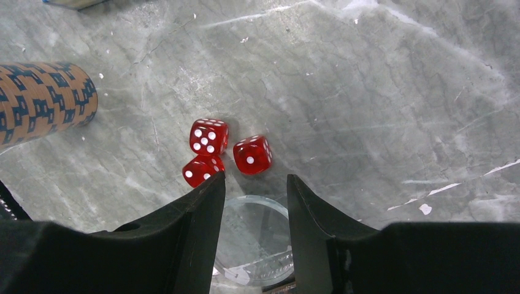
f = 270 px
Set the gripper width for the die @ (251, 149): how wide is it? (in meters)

I'd put it at 0.021 meters.

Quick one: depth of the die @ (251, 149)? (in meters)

0.147 meters or so.

